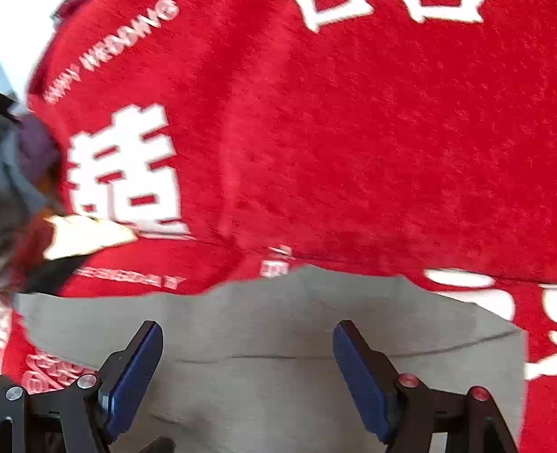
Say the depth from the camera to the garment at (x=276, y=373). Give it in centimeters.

26.1 centimeters.

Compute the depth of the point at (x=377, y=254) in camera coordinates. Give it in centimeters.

32.4 centimeters.

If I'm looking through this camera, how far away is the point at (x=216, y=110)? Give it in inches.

13.8 inches.

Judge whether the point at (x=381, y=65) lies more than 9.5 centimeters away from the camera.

Yes.

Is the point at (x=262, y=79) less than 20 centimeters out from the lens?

No.

